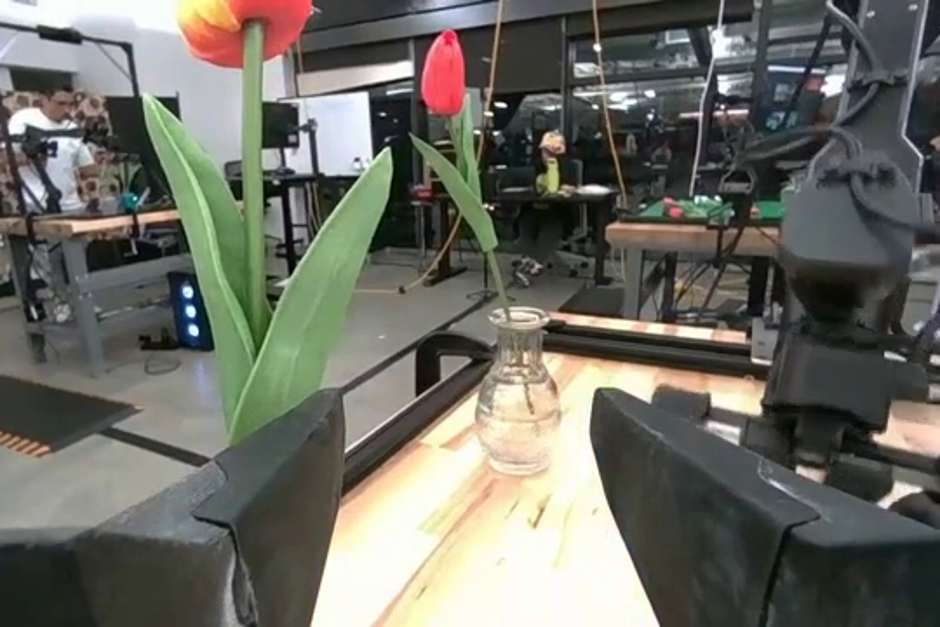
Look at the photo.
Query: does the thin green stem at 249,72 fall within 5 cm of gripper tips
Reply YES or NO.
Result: NO
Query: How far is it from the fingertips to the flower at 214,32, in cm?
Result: The gap is 10 cm.
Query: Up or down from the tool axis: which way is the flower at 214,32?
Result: For pointing at the flower at 214,32, the required vertical shift in the gripper's own frame is up.
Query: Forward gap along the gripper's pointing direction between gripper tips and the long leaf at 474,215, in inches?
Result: 12 in.
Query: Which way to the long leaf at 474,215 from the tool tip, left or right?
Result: Going by the photo, right.
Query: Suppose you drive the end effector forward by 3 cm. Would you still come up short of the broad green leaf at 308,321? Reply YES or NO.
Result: NO
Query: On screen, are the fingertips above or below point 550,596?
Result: In the photo, the fingertips are above point 550,596.
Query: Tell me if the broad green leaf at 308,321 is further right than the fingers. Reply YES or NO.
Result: NO
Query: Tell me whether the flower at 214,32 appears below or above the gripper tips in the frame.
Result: In the frame, the flower at 214,32 is above the gripper tips.
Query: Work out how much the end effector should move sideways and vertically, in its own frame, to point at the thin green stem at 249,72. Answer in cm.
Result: Move 5 cm to the left and 6 cm up.
